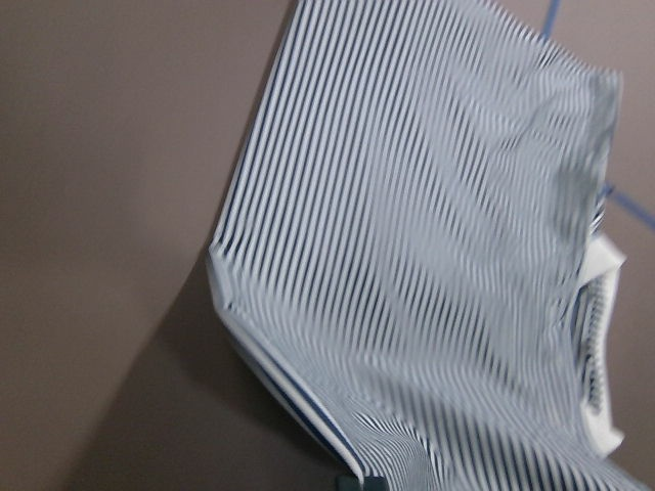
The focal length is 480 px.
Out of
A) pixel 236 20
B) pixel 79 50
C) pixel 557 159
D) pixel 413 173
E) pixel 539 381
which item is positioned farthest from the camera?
pixel 557 159

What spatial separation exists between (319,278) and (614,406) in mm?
319

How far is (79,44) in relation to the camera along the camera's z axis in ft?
0.929

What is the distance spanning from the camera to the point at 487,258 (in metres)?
0.385

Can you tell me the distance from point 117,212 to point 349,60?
0.195m

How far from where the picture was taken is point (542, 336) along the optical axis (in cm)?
39.6

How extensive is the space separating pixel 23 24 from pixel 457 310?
0.340 metres

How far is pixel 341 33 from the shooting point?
350 mm

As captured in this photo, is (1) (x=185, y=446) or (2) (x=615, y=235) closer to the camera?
(1) (x=185, y=446)

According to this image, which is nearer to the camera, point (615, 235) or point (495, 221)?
point (495, 221)

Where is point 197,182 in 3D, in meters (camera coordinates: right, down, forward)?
(-0.084, -0.042, 0.305)

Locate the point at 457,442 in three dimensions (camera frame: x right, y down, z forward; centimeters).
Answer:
(9.0, 13.4, 32.9)

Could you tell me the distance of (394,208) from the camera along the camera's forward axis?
35.3 cm

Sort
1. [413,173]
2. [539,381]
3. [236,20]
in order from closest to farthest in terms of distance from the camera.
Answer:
[236,20], [413,173], [539,381]

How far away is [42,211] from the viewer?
26.9 cm

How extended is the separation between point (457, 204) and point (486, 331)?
0.103 m

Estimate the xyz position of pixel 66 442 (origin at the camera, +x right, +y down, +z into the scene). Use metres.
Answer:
(-0.146, 0.109, 0.265)

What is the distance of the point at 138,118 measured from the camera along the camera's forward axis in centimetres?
29.4

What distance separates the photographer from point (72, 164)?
0.909ft

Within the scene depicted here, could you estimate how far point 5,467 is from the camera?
25.3 cm

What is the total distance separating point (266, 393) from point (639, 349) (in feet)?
1.218

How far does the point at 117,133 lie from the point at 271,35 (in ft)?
0.414
